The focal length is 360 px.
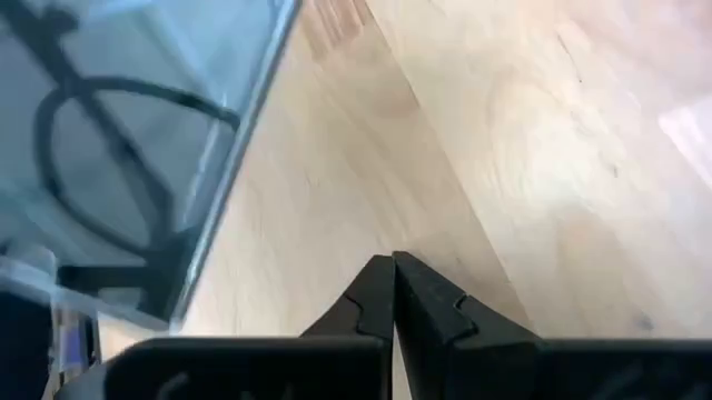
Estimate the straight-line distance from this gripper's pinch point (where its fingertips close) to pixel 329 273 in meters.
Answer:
0.021

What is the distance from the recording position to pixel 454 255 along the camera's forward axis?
98 mm

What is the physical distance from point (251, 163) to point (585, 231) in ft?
0.361

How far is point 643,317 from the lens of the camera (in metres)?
0.081

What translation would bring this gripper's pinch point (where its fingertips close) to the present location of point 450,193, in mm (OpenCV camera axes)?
(15, -20, -8)

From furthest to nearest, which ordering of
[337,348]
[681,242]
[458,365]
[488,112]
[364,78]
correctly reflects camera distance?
[364,78] → [488,112] → [681,242] → [458,365] → [337,348]

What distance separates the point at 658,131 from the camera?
3.31 inches

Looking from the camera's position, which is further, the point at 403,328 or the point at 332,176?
the point at 332,176

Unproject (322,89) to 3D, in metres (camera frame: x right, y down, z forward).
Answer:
(-0.013, -0.039, 0.129)

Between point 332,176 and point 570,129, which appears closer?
point 570,129

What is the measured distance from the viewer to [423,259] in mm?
101

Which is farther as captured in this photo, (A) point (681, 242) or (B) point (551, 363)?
(A) point (681, 242)

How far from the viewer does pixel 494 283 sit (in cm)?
9.3

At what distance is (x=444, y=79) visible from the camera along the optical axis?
110mm

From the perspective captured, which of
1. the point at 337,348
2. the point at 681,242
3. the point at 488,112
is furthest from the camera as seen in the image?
the point at 488,112

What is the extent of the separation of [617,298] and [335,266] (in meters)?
0.074

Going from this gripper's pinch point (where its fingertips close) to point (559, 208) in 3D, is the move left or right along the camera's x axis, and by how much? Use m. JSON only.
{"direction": "right", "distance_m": 0.039}

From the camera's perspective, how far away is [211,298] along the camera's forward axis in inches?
5.25

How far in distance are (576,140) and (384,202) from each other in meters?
0.053

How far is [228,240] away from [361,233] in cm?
5.5

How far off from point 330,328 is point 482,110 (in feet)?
0.243

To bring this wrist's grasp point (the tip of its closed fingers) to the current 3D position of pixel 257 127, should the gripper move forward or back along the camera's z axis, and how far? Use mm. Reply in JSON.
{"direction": "forward", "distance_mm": 29}

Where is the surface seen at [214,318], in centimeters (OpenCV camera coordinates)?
(-5.3, 4.3, 13.2)

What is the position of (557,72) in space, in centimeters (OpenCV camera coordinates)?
(5.3, -3.4, 9.6)

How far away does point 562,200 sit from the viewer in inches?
3.53

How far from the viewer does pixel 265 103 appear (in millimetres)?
139
